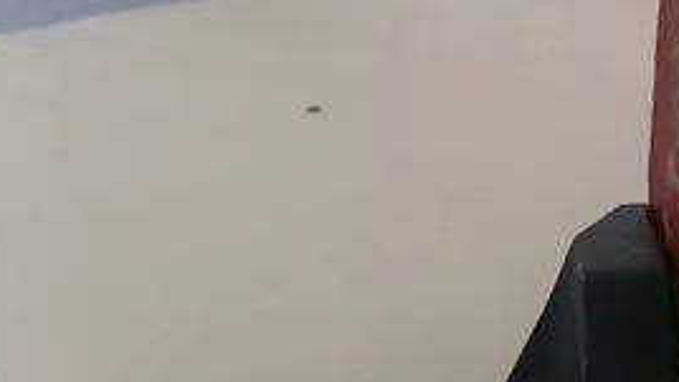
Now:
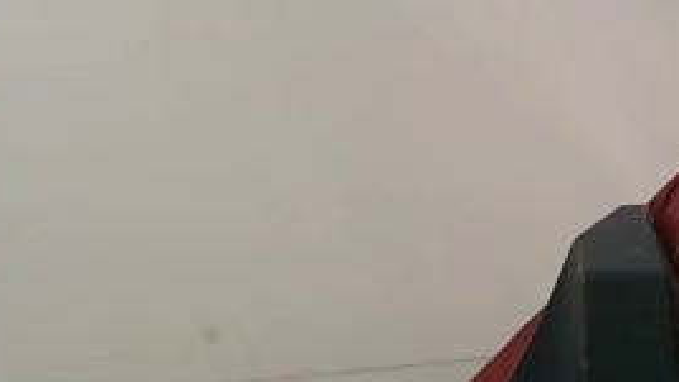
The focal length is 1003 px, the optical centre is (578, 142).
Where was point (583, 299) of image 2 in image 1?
on the gripper
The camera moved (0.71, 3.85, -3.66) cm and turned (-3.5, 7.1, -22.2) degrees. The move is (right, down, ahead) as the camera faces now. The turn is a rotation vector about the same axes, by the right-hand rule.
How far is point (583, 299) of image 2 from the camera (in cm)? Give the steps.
In image 1: it moves with the camera, so can't triangulate
Depth by eye: about 7.1 cm
